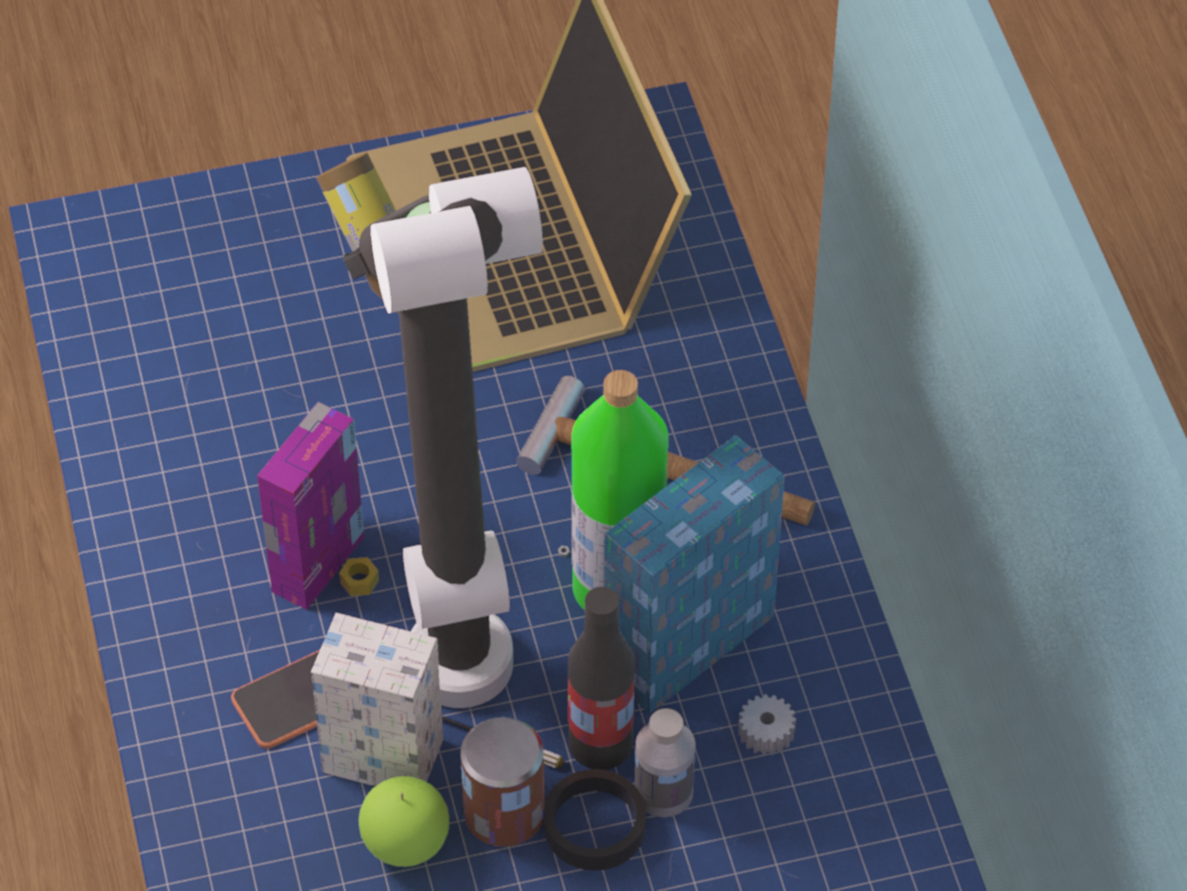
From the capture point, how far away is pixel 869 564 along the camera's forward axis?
4.125 meters

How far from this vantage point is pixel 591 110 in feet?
11.766

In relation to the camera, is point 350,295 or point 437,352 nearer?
point 437,352

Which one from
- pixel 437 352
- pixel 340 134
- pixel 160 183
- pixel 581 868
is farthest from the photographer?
pixel 340 134

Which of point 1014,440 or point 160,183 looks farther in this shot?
point 160,183

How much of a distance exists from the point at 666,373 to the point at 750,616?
332 mm

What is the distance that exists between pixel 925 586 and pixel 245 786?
970 millimetres

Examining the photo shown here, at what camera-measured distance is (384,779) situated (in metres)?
3.201

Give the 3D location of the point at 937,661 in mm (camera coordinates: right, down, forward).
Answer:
(385, 242, 3892)

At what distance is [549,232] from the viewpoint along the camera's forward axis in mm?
3613

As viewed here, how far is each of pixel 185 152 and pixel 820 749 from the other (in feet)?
6.190

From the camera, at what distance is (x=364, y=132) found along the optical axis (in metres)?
4.841

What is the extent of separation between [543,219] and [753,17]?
1434mm

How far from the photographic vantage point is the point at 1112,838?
3.341 m

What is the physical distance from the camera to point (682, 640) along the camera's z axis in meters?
3.214

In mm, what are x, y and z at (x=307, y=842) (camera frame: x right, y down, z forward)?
(-262, 363, 3179)

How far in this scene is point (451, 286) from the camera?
9.451 ft
